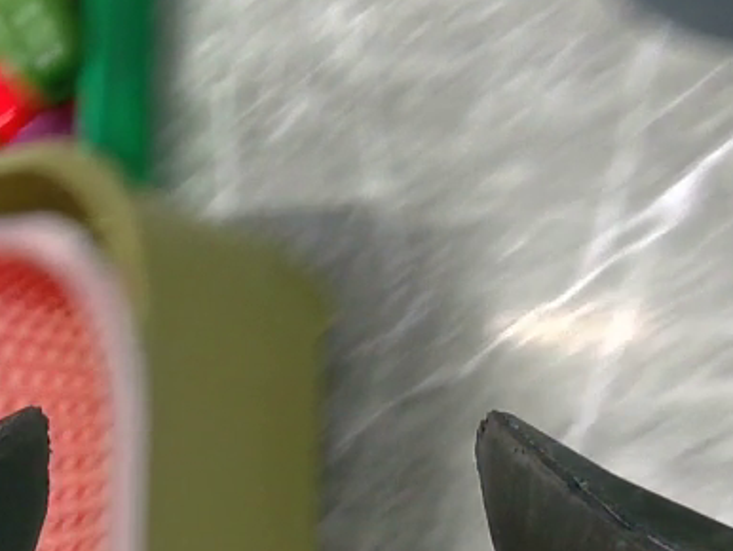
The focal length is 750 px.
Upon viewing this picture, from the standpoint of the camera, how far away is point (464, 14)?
40.4 cm

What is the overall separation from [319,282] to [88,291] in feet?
0.561

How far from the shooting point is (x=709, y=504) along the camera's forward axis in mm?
318

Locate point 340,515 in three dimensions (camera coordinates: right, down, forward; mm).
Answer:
(-14, 135, 410)

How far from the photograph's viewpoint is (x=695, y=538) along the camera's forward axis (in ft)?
0.279

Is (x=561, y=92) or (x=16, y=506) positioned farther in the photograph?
(x=561, y=92)

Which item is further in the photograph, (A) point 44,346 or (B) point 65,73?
(B) point 65,73

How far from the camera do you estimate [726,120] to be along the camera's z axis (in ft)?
1.095

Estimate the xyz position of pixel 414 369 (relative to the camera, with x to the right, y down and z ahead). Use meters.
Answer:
(0.025, 0.050, 0.396)

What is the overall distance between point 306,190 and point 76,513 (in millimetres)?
240

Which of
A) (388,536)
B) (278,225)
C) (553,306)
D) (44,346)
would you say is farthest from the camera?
(278,225)

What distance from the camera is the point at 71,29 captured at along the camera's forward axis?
461 millimetres

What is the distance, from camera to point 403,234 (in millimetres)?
408

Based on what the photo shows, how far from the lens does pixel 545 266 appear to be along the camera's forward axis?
367 mm

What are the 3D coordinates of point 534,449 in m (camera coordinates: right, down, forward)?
(0.026, 0.028, 0.119)

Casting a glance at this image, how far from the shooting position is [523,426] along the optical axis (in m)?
0.131

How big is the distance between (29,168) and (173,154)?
197 mm

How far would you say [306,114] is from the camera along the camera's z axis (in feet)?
1.481

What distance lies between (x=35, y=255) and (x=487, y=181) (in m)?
0.219

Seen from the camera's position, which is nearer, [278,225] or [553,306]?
[553,306]

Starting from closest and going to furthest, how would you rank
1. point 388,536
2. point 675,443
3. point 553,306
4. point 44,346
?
point 44,346 → point 675,443 → point 553,306 → point 388,536

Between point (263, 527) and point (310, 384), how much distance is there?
83 millimetres

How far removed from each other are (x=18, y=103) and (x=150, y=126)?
3.63 inches
